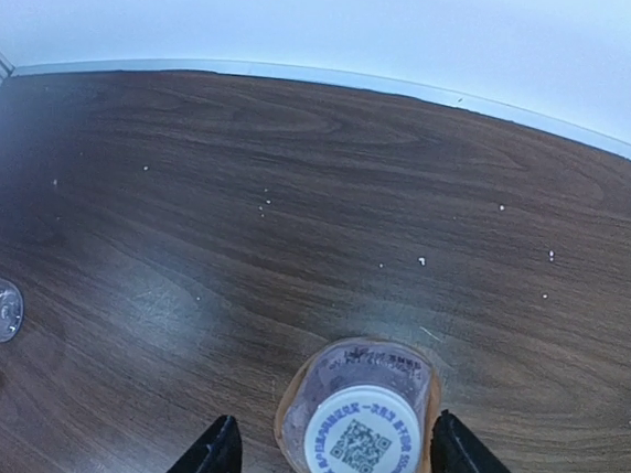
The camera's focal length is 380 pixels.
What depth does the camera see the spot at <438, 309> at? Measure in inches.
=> 10.5 inches.
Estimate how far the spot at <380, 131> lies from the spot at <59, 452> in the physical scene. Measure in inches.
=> 17.0 inches.
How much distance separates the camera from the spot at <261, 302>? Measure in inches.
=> 11.3 inches.
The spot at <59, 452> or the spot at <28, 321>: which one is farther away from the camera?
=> The spot at <28, 321>.
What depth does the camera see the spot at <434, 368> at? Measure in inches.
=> 9.9 inches.
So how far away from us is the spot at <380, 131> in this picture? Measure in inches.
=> 13.0 inches.
